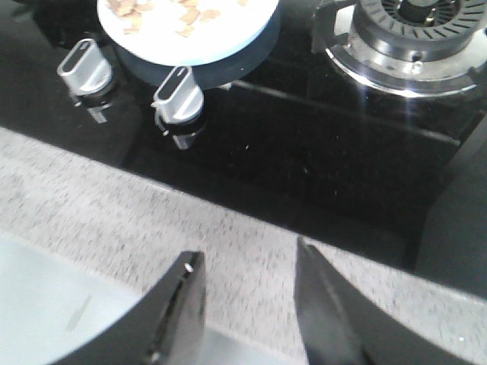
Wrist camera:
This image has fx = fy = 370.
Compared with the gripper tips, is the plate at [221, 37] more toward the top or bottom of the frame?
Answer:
The plate at [221, 37] is closer to the top edge than the gripper tips.
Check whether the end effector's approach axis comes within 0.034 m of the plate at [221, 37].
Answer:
no
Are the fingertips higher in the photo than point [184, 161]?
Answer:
No.
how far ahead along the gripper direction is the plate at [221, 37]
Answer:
Along the tool axis, the plate at [221, 37] sits beyond the tool tip by 0.295 m.
